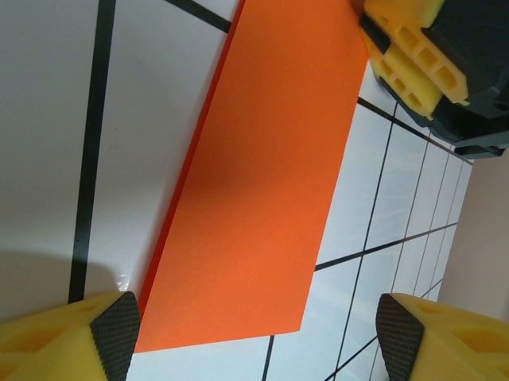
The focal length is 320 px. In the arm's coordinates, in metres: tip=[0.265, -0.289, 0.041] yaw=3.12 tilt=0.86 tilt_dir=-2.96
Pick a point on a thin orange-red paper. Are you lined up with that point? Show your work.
Thin orange-red paper: at (237, 254)
Where the gripper would land if lowered vertically: (193, 270)
Gap right in the image ≈ 0.022 m
Gap up in the image ≈ -0.002 m
Image right, in the arm's axes = (cos(yaw), sin(yaw)) = (cos(3.12), sin(3.12)) = (-1.000, 0.022)
Image up, in the arm's axes = (-sin(yaw), cos(yaw)) = (-0.022, -1.000)
Move = gap right × image right + gap up × image up = 0.022 × (-1.000, 0.022) + (-0.002) × (-0.022, -1.000) = (-0.022, 0.002) m
New position = tip + move = (0.265, -0.289) + (-0.022, 0.002) = (0.243, -0.287) m
Distance to move = √((-0.022)² + 0.002²) = 0.022 m
Lined up (within 0.02 m)? 0.022 ≥ 0.02, so no
